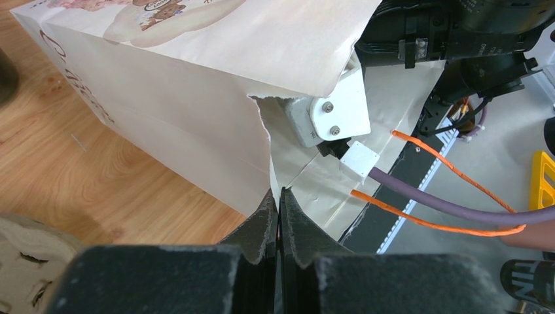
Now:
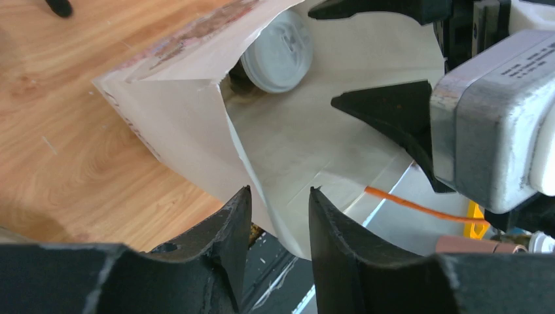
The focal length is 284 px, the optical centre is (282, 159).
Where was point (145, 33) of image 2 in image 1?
hidden
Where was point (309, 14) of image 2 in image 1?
moved
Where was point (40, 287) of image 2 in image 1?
on the gripper
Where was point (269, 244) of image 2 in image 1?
hidden
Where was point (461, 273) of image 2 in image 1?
on the gripper
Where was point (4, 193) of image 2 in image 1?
[41, 192]
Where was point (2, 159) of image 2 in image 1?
[36, 159]
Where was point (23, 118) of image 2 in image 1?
[52, 117]
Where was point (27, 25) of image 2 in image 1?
hidden
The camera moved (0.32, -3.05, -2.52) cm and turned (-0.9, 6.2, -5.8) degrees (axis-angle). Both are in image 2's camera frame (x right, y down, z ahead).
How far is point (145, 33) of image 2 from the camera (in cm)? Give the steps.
Match in image 1: hidden, so can't triangulate
Depth ≈ 35.3 cm
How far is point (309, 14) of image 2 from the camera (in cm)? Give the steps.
Match in image 1: it moved, so can't triangulate
Depth ≈ 19.8 cm
